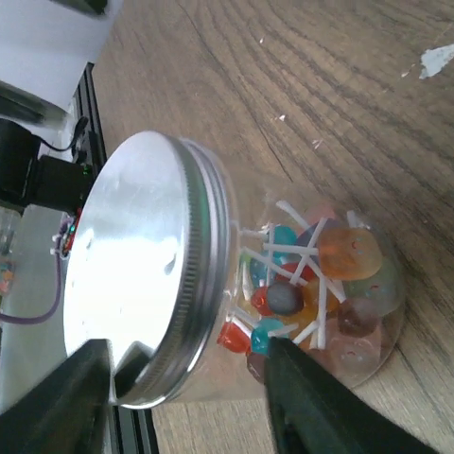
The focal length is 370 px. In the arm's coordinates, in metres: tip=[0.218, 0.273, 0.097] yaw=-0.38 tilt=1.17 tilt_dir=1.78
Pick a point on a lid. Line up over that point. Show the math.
Lid: at (148, 270)
Spot straight below the gripper: (188, 360)
Gap right in the image ≈ 0.000 m
Gap up in the image ≈ 0.022 m
Image right, in the arm's axes = (cos(yaw), sin(yaw)) = (cos(-0.38), sin(-0.38)) = (0.929, -0.371)
Image up, in the arm's axes = (-sin(yaw), cos(yaw)) = (0.371, 0.929)
Move = gap right · image right + gap up · image up = 0.000 · (0.929, -0.371) + 0.022 · (0.371, 0.929) = (0.008, 0.020) m
New position = tip + move = (0.218, 0.273) + (0.008, 0.020) = (0.226, 0.293) m
Distance to move = √(0.008² + 0.020²) = 0.022 m
Already lined up (within 0.02 m)? 0.022 ≥ 0.02, so no
